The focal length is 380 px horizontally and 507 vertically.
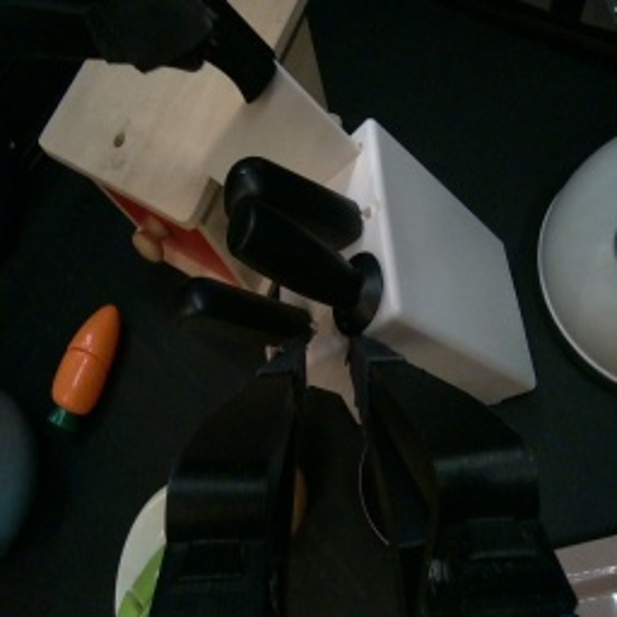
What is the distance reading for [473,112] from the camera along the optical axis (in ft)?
1.022

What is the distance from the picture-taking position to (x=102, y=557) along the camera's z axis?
287mm

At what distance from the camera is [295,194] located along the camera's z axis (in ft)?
0.433

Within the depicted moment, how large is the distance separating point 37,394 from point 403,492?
0.390m

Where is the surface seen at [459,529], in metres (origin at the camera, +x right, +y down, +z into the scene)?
(0.028, 0.031, 0.071)

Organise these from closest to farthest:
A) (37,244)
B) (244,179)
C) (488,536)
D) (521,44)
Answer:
(488,536) < (244,179) < (521,44) < (37,244)

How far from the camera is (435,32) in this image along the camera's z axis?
35.5cm

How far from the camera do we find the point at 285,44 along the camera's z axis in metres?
0.249

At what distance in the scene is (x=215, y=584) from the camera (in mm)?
66

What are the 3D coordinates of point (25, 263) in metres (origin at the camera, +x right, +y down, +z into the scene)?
(-0.334, -0.041, 0.443)

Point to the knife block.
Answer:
(447, 254)

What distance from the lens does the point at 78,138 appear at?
0.881ft

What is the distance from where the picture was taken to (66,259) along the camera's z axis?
0.420 meters

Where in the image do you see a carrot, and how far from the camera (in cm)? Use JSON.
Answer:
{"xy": [85, 362], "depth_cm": 31.8}

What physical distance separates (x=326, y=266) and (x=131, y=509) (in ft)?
0.828

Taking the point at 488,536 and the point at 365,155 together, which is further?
the point at 365,155

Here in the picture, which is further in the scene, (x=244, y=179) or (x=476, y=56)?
(x=476, y=56)

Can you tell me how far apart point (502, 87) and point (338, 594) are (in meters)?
0.315
